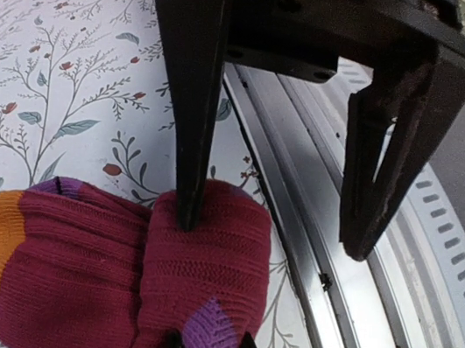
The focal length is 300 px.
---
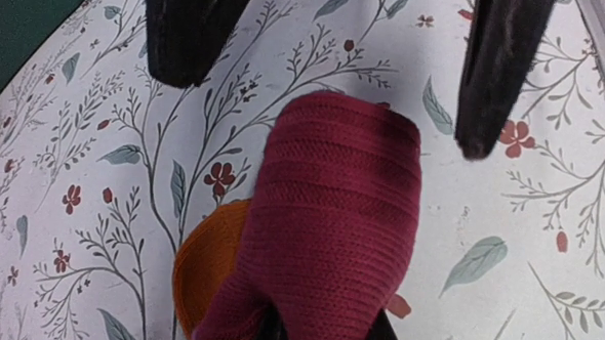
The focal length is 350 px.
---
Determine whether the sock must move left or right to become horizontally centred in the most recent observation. right
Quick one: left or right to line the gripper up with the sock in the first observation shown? left
